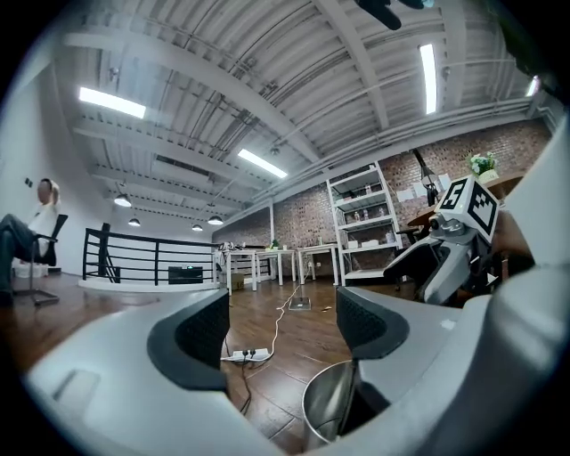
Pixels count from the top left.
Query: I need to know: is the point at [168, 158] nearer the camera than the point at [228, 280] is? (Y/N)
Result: N
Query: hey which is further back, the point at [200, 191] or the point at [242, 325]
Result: The point at [200, 191]
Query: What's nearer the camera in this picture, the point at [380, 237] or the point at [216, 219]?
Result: The point at [380, 237]
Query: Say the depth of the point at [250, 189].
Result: ~15 feet
